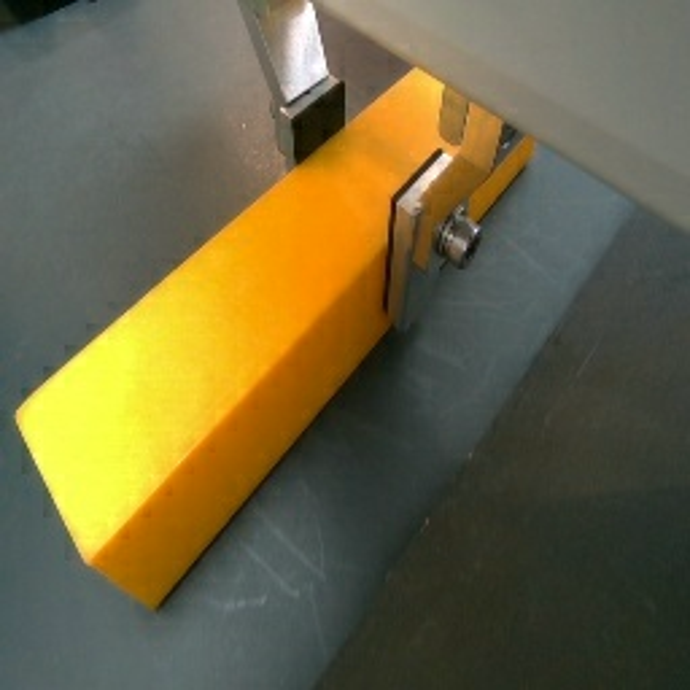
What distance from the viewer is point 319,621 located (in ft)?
0.38

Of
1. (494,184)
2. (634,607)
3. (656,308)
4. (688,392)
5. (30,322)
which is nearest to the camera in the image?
(634,607)

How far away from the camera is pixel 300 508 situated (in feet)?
0.42

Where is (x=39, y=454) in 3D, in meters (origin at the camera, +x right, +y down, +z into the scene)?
(-0.065, 0.018, 0.091)

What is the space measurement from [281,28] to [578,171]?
146 millimetres

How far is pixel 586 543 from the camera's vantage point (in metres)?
0.09

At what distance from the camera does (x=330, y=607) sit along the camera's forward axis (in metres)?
0.12

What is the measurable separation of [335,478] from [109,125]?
16.1 centimetres

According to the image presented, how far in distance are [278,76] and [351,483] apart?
0.315ft

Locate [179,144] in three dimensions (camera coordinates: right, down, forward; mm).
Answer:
(-71, -68, 188)

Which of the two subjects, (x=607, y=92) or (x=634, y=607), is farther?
(x=634, y=607)

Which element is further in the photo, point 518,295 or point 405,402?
point 518,295

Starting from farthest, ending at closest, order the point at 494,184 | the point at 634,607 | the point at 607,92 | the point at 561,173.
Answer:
1. the point at 561,173
2. the point at 494,184
3. the point at 634,607
4. the point at 607,92

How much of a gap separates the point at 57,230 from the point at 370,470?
14.1cm

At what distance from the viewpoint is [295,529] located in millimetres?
124

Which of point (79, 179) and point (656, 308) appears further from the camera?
point (79, 179)

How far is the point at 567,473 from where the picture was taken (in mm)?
102

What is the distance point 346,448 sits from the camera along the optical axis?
0.442ft

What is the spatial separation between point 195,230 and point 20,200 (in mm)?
74

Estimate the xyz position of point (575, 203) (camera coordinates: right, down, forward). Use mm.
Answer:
(105, -47, 184)

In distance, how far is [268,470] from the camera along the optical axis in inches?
4.86

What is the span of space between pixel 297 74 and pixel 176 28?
13.7 centimetres

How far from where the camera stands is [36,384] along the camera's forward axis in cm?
13.9
